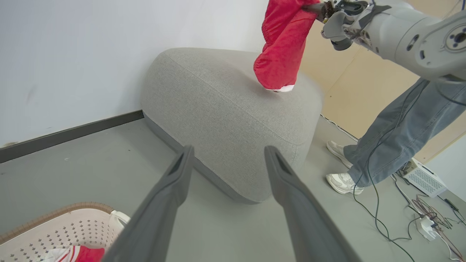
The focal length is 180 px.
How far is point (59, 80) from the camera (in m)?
0.420
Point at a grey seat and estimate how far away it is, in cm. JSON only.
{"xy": [225, 102], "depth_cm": 47.5}
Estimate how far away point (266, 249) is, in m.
0.553
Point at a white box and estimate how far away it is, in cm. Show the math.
Pixel: (424, 178)
Edges: (416, 188), (430, 169)
Size in pixels = √((430 − 416)² + (188 − 169)²) = 24 px
Real size ≈ 18.9 cm
Depth = focal length × real size ÷ size in pixels = 180 × 18.9 ÷ 24 = 141.7 cm
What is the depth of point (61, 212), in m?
0.282
